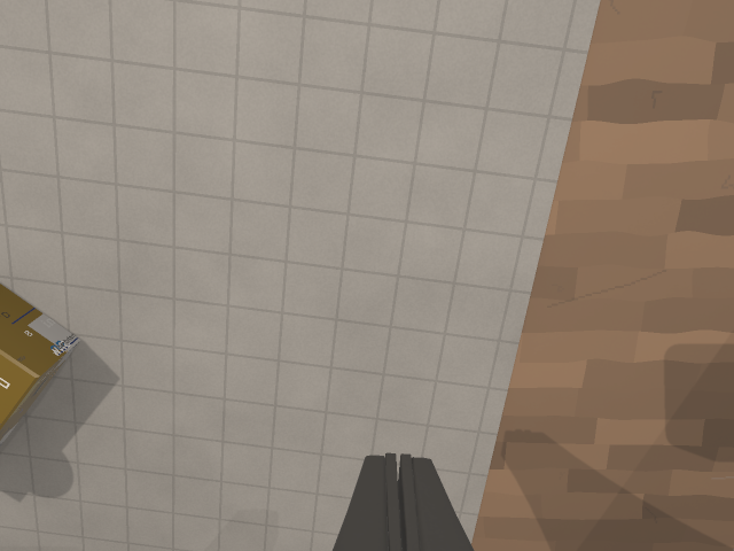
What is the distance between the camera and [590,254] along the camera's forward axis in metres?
0.189

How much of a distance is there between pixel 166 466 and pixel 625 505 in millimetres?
176

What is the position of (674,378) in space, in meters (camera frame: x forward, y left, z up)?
(0.203, -0.107, -0.036)

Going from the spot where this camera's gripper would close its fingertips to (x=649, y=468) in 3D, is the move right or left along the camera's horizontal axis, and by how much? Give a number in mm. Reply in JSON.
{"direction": "right", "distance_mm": 98}

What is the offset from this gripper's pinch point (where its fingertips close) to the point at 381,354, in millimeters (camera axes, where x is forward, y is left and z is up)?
(83, 1, 13)

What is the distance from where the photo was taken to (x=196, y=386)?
0.212 m

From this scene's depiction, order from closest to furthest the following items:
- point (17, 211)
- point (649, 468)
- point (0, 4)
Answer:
point (0, 4), point (17, 211), point (649, 468)

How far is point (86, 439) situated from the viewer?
0.223m

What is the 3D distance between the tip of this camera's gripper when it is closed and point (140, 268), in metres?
0.120

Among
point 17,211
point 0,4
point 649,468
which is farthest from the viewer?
point 649,468

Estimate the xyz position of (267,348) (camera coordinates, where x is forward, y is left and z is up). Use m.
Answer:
(0.206, 0.035, -0.026)

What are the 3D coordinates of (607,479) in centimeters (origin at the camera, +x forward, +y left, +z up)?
(21.9, -9.0, -7.6)

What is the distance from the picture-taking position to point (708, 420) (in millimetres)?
208

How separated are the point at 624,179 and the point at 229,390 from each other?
0.151 metres

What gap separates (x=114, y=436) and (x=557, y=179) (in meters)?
0.184

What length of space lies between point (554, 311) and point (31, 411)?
0.194m

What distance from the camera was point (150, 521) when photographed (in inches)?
9.28

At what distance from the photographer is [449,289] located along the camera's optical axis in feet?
0.639

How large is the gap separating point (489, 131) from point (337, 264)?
2.50 inches

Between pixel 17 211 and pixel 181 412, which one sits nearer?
pixel 17 211

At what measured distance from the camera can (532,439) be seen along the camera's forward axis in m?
0.214

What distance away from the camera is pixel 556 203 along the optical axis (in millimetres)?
183

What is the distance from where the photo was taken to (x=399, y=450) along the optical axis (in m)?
0.218

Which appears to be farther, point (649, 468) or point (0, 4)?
point (649, 468)

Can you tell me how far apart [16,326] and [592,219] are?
7.44 inches
